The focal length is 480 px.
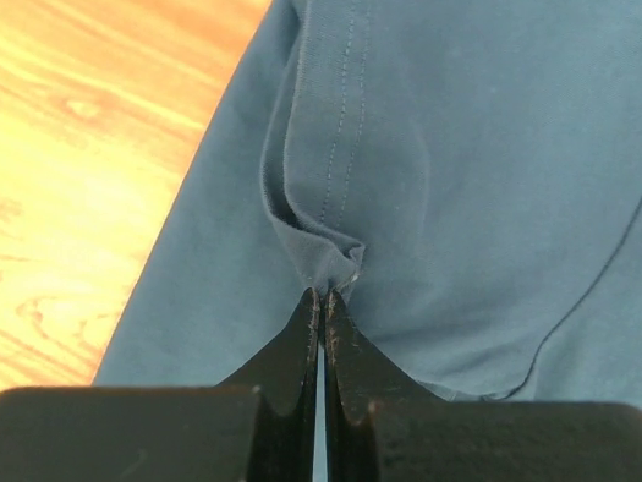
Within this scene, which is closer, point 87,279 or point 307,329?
point 307,329

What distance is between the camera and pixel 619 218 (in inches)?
7.07

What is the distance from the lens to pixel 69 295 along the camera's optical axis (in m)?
0.164

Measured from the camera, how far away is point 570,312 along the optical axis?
18.2cm

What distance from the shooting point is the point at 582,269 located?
180mm

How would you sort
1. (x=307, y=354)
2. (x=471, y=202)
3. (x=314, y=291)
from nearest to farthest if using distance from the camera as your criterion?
(x=307, y=354)
(x=314, y=291)
(x=471, y=202)

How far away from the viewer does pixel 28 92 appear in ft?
0.498

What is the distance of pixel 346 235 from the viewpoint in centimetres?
16.4

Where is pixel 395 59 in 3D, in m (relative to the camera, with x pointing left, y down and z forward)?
(-0.025, -0.061, 0.161)

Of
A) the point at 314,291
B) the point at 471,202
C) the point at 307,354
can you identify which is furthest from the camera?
the point at 471,202

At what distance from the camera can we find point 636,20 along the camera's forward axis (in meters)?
0.169

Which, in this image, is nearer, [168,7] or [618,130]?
[168,7]

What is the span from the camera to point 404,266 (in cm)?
17.1

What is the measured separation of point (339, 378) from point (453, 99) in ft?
0.386

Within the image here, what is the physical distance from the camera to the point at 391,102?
0.531ft

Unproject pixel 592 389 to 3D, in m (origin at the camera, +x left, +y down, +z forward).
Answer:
(-0.107, 0.059, 0.185)

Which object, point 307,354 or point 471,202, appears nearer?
point 307,354

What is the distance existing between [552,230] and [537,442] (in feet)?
0.533

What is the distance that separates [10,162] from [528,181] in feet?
0.584

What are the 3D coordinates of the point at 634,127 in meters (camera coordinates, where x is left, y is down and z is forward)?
(-0.117, -0.042, 0.175)

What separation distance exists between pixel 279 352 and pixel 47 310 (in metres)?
0.108

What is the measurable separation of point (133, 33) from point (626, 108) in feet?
0.576

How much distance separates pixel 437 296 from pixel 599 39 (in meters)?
0.109
